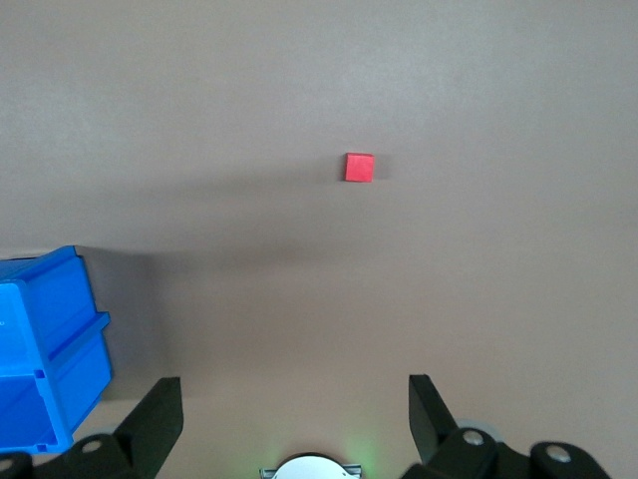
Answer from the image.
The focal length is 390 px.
What depth does the camera see the spot at 606,457 at?
Approx. 0.692 m.
How far away does the spot at 413,185 sit from the point where this was shot?
Approx. 0.555 m.
Estimate depth: the spot at 603,98.
Approx. 0.515 m.
Tell me how far into the scene the spot at 328,315 sits, measured from the camera.
Approx. 0.618 m.
Say the depth of the spot at 31,429.
Approx. 0.541 m.
I'd like the distance from the camera to the spot at 291,143.
Approx. 0.541 m.
